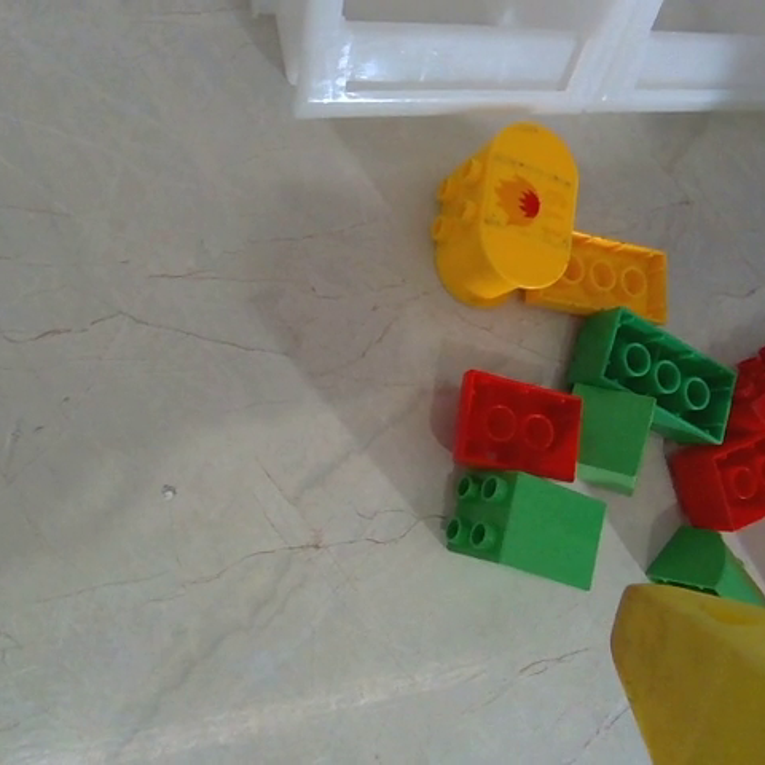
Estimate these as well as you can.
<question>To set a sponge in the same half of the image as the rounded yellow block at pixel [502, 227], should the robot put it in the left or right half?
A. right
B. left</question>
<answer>A</answer>
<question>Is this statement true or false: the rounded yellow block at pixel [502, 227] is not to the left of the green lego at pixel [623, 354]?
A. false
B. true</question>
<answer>A</answer>
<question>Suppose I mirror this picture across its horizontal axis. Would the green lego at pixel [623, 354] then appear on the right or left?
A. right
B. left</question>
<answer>A</answer>
